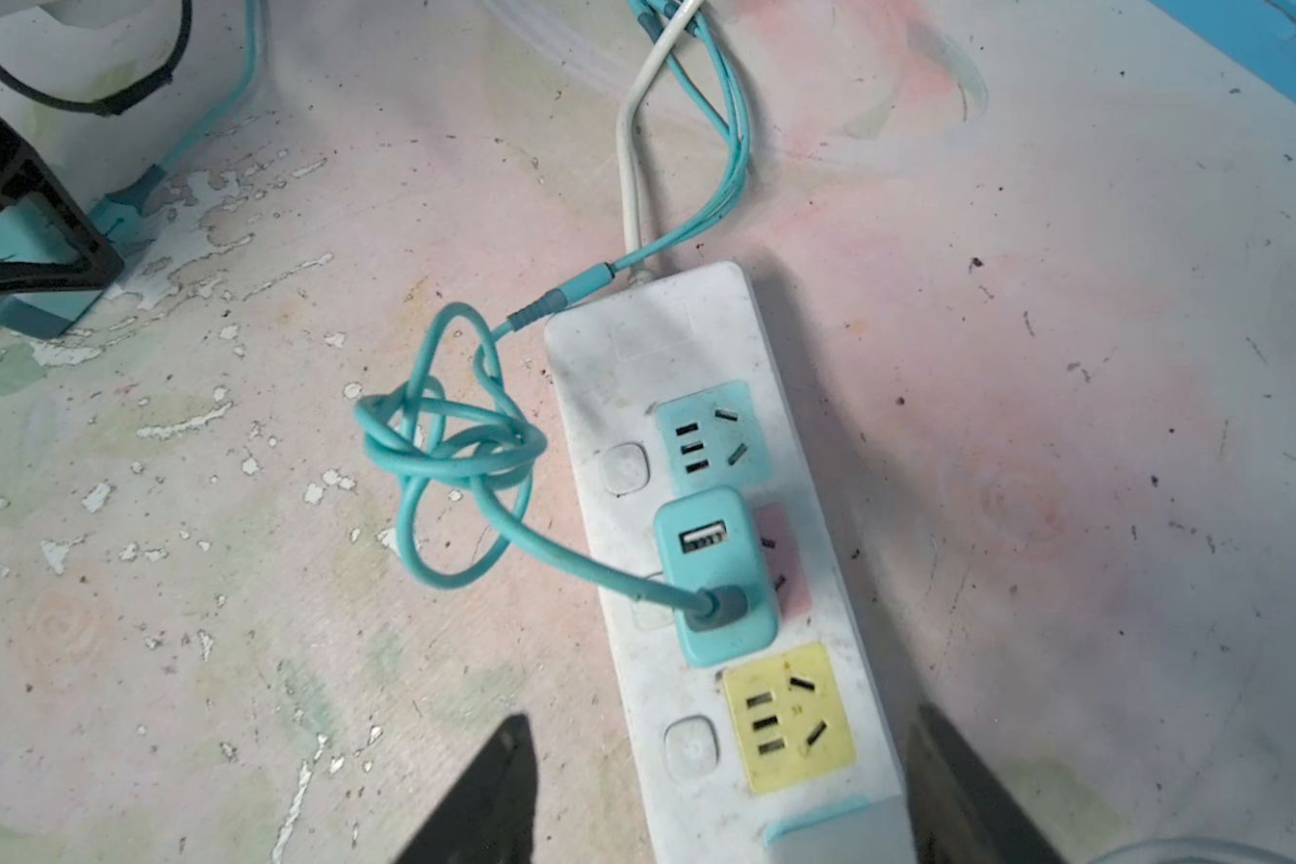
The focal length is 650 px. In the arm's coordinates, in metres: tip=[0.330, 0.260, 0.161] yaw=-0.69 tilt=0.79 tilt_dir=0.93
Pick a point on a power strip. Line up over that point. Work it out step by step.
Power strip: at (764, 753)
Going straight down, the gripper lands at: (730, 663)
Error right in the image ~ 0.011 m
Error up in the image ~ -0.024 m
Image right, in the arm's axes = (cos(yaw), sin(yaw)) = (cos(-0.69), sin(-0.69)) = (0.771, -0.637)
Image up, in the arm's axes = (-sin(yaw), cos(yaw)) = (0.637, 0.771)
Move = error right * image right + error up * image up = 0.011 * (0.771, -0.637) + (-0.024) * (0.637, 0.771) = (-0.007, -0.026) m
Target = tip + move = (0.330, 0.260) + (-0.007, -0.026) = (0.323, 0.234) m
Distance to move = sqrt((-0.007)**2 + (-0.026)**2) = 0.027 m
Lined up already (within 0.02 m)? 0.027 >= 0.02, so no
